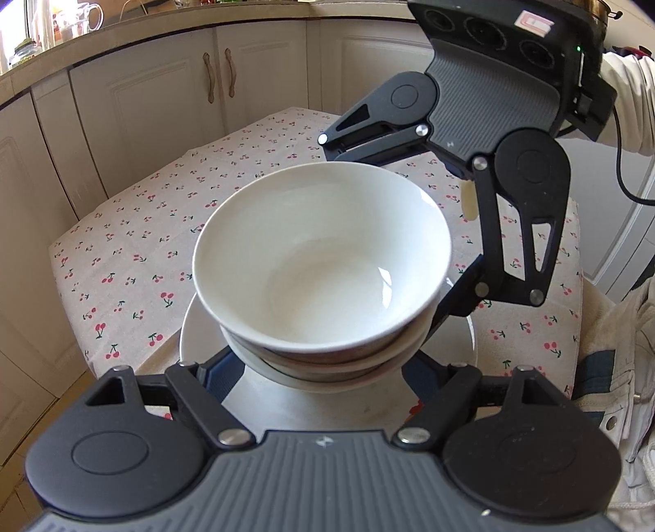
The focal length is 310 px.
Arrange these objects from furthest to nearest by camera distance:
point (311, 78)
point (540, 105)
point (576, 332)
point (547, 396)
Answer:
point (311, 78) > point (576, 332) > point (540, 105) > point (547, 396)

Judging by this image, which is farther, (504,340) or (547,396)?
(504,340)

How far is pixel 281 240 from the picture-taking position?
0.525ft

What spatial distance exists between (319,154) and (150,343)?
348 mm

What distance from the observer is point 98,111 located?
1.429ft

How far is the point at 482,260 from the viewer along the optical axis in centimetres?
13.4

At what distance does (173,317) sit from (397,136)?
0.219m

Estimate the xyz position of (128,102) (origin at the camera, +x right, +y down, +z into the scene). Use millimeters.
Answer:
(-428, -377, 483)

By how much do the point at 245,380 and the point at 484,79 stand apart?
23.1cm

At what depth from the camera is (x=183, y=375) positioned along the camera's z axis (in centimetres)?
8.6

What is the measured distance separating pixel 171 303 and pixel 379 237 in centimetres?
19.1

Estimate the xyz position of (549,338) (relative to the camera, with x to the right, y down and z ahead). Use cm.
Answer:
(19.6, 5.5, 20.8)

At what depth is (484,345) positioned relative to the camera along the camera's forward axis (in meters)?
0.210

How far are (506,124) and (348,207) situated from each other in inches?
3.87

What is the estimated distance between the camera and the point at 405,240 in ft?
0.487

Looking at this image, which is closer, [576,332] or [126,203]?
[576,332]

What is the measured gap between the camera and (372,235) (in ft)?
0.528

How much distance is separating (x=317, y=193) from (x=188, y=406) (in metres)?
0.125

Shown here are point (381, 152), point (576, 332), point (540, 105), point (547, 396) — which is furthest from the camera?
point (576, 332)

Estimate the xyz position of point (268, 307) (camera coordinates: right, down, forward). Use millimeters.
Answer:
(-27, 16, 147)

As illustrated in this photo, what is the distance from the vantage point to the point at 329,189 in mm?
160

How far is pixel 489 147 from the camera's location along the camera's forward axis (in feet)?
0.421

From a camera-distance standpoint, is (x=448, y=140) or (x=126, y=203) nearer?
(x=448, y=140)
